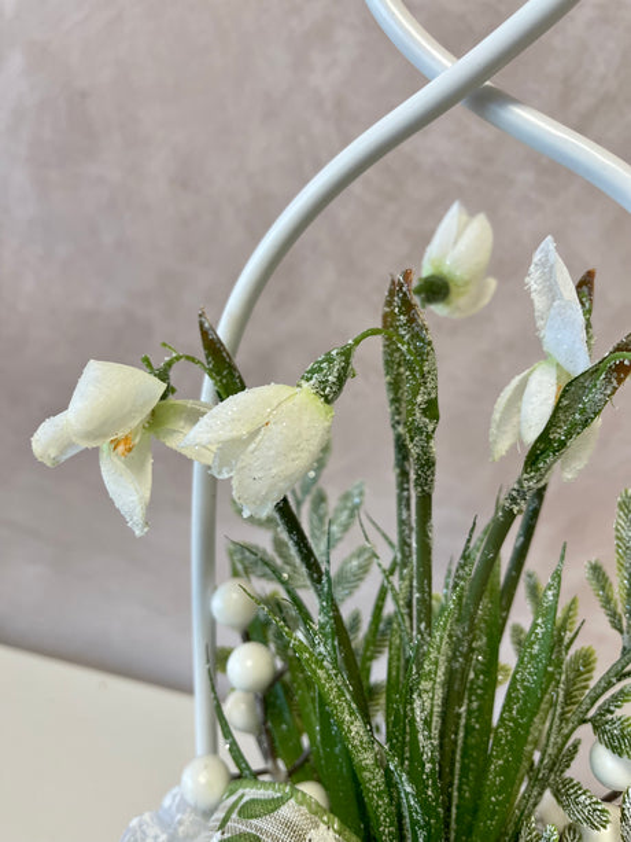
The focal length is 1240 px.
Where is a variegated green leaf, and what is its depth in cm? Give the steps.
Location: (519, 717)
Edge pixels: (483, 841), (560, 563)
Apparent span = √((560 − 483)² + (841 − 563)²) = 288 px
Actual span ≈ 6.1 cm
Distance from the camera = focal length × actual span / apparent span = 1240 × 6.1 / 288 = 26.3 cm
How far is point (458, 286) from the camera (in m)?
0.306
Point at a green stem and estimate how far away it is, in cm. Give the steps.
Location: (468, 635)
Edge pixels: (446, 802), (509, 492)
Apparent span = √((509 − 446)² + (802 − 492)²) = 316 px
Actual span ≈ 6.7 cm
Distance from the camera = focal length × actual span / apparent span = 1240 × 6.7 / 316 = 26.3 cm
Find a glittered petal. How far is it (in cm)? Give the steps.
Location: (281, 452)
Edge pixels: (243, 510), (318, 399)
Apparent span = √((318 − 243)² + (510 − 399)²) = 134 px
Actual span ≈ 2.5 cm
Distance from the camera = focal length × actual span / apparent span = 1240 × 2.5 / 134 = 23.1 cm
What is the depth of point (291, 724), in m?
0.322
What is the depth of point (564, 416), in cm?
23.7
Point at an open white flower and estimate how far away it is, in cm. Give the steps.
Location: (550, 371)
Edge pixels: (550, 236), (564, 478)
Apparent span = √((564 − 550)² + (478 − 236)²) = 242 px
Actual span ≈ 4.7 cm
Distance from the camera = focal length × actual span / apparent span = 1240 × 4.7 / 242 = 24.1 cm
